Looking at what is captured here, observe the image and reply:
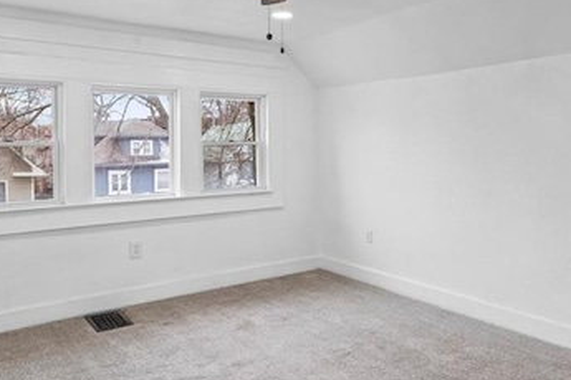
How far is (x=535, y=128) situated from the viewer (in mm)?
3542

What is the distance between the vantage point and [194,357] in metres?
3.26

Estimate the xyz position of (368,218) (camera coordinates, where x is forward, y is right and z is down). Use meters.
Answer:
(4.87, 0.79, 0.27)

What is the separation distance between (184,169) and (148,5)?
1.51m

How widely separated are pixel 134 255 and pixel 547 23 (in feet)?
11.5

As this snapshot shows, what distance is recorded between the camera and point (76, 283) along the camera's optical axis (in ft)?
13.1

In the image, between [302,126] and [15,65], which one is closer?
[15,65]

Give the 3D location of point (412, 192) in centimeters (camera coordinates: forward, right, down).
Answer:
(444, 111, 2)

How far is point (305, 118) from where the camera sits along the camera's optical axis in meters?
5.29

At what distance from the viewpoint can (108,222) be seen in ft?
13.5

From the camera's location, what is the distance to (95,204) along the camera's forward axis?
4.04 m

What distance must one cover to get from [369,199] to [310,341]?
5.76 feet

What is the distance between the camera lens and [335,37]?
433cm

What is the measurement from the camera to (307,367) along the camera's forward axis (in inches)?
123

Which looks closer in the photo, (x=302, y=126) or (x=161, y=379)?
(x=161, y=379)

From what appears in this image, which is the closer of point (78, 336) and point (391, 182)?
point (78, 336)

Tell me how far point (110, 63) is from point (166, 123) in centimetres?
72

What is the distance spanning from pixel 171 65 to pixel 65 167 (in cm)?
125

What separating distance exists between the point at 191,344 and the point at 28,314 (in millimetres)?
1299

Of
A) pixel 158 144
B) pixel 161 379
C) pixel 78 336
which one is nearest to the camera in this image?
pixel 161 379

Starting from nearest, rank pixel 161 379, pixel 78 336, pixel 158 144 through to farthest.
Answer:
pixel 161 379, pixel 78 336, pixel 158 144

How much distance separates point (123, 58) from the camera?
13.4 ft

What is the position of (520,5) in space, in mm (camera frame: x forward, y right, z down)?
(3142, 1474, -1161)
